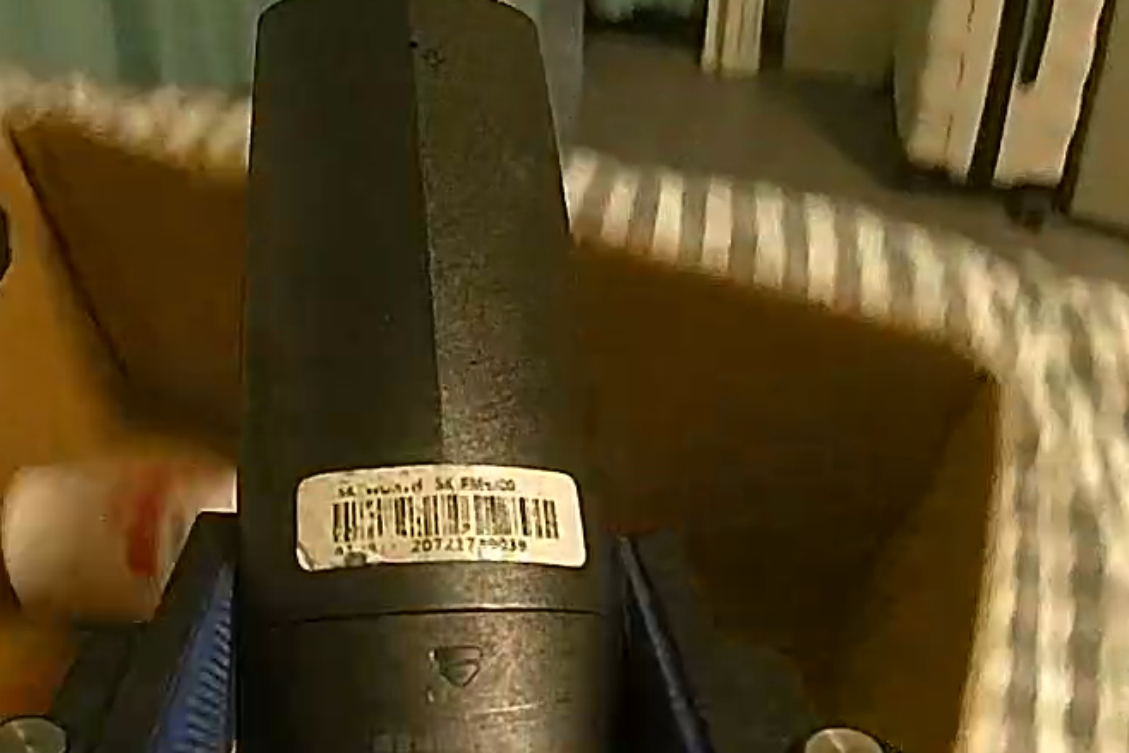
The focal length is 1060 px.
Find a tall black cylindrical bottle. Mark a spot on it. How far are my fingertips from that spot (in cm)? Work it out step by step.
Where the fingertips would meet: pixel (444, 565), depth ≈ 12.9 cm
Tall black cylindrical bottle: pixel (421, 496), depth ≈ 9.9 cm
Forward = object depth − fingertip depth = 9.9 − 12.9 = -3.0 cm
Right of the fingertips ≈ -0.2 cm
Down from the fingertips ≈ -1.5 cm
Total distance = √(forward² + right² + down²) = √((-3.0)² + (-0.2)² + (-1.5)²) = 3.4 cm
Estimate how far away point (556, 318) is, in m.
0.118
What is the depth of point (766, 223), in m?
0.345
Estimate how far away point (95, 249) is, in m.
0.247
